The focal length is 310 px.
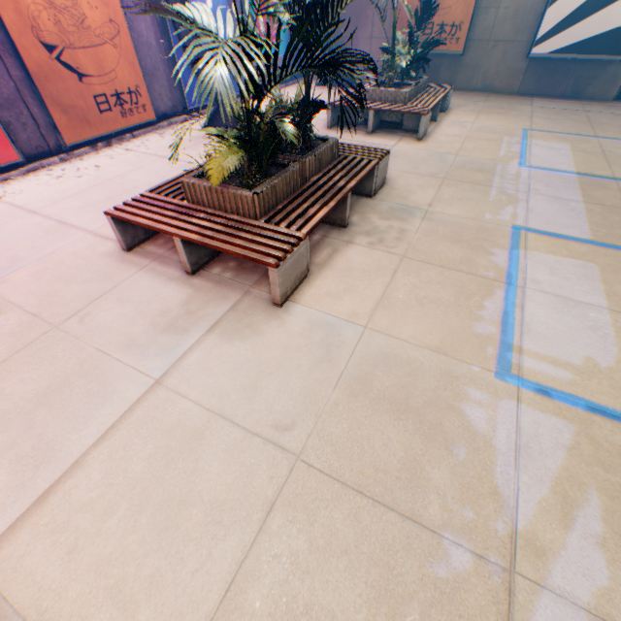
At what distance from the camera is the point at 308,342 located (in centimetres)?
321

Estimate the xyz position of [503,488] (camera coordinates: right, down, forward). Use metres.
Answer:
(1.38, 1.27, 2.22)

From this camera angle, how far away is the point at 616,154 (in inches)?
279

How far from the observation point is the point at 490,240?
15.0ft

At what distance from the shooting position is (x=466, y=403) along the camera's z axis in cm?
270

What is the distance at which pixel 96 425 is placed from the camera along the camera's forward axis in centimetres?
259

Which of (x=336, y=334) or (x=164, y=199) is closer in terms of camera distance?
(x=336, y=334)

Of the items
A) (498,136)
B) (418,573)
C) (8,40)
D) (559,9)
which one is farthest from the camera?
(559,9)

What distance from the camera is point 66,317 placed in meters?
3.50

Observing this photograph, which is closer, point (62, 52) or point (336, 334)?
point (336, 334)

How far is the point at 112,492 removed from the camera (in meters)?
2.23

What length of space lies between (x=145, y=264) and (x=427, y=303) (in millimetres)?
3702

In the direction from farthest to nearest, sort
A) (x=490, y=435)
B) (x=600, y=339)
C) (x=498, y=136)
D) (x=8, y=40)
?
(x=498, y=136)
(x=8, y=40)
(x=600, y=339)
(x=490, y=435)

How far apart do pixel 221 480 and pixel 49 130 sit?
335 inches

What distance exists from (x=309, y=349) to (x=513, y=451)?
189 cm

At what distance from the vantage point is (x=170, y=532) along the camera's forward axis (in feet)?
6.75

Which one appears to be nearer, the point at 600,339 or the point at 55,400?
the point at 55,400

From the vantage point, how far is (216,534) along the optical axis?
205 centimetres

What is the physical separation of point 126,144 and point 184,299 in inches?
268

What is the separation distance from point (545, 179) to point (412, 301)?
495 centimetres

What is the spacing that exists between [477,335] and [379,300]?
3.57 ft

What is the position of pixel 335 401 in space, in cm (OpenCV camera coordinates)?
(22, 80, 273)

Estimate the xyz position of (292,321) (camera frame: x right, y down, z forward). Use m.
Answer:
(-0.20, 0.12, 3.43)
